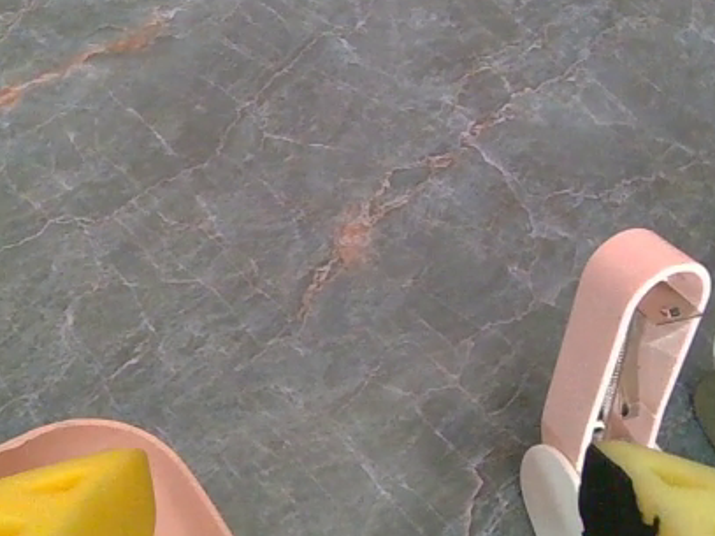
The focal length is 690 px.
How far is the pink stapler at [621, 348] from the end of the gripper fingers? 7.2 cm
